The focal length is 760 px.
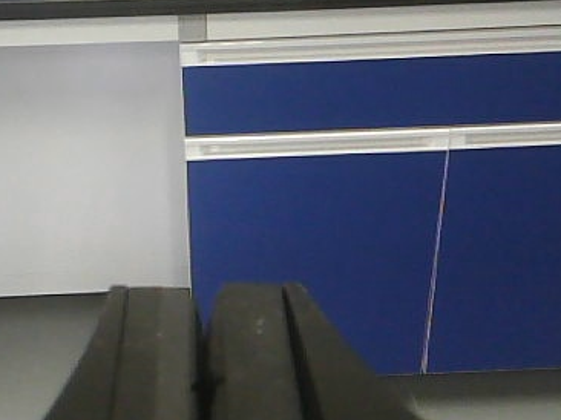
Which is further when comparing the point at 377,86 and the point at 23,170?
the point at 23,170

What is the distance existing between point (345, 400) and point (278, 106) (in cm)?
102.3

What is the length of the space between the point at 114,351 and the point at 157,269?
156.7 centimetres

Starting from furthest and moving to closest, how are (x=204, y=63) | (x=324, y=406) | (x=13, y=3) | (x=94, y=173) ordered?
(x=94, y=173)
(x=204, y=63)
(x=13, y=3)
(x=324, y=406)

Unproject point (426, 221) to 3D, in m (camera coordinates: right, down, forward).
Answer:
(0.226, 0.017, 1.222)

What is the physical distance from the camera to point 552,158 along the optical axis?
1194 millimetres

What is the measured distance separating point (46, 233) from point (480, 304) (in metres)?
0.858

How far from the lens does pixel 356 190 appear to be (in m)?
1.179

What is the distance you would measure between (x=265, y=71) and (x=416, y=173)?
11.30 inches

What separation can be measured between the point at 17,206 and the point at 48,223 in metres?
0.072

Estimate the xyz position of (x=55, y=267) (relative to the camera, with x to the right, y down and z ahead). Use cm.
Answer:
(-48.0, 12.5, 160.9)

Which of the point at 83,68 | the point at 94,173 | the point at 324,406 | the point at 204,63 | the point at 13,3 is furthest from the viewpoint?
the point at 94,173

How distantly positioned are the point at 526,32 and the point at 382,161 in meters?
0.268

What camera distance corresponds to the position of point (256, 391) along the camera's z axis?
9.3cm

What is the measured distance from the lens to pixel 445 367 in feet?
4.490

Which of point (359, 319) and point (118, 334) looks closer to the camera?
point (118, 334)

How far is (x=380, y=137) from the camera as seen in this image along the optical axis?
1.139m

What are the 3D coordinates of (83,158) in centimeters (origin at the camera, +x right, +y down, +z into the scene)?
(-39.4, -10.1, 149.2)

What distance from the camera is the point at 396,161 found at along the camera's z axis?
45.80 inches

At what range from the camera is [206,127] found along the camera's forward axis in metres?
1.099

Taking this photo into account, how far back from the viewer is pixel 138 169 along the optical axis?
1518 mm

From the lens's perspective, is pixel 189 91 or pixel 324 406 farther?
pixel 189 91

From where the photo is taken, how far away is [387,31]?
3.455 ft
